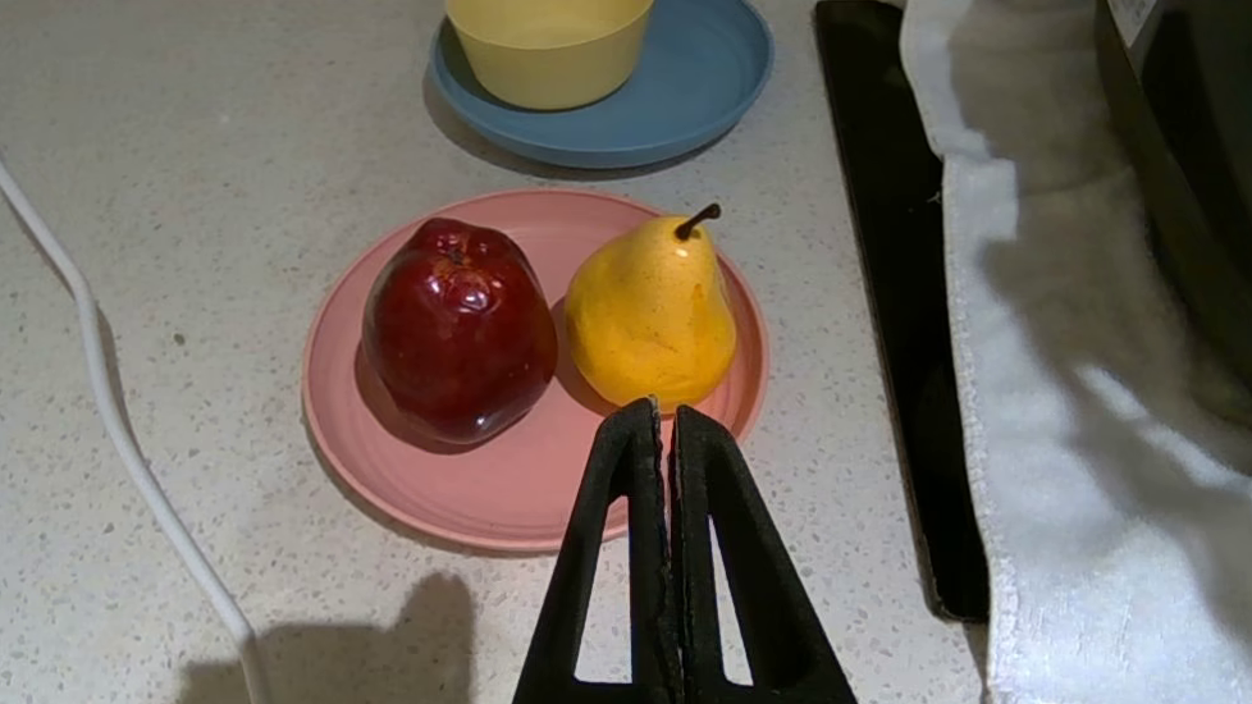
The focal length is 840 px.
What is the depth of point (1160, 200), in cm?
33.3
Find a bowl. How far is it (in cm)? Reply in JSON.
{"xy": [551, 48], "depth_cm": 40.3}
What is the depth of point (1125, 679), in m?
0.272
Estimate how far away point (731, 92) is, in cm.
44.5
